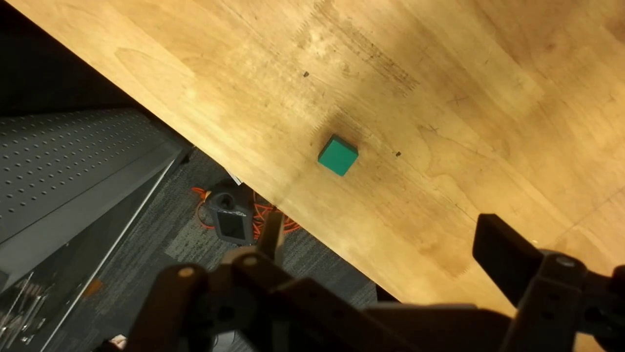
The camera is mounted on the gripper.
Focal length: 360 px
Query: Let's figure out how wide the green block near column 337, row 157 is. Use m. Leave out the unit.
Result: 0.038
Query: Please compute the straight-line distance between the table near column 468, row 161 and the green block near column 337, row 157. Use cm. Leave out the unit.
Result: 15.4
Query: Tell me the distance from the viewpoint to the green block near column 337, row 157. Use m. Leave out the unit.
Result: 0.395
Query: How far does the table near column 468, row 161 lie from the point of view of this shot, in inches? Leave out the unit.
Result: 16.3
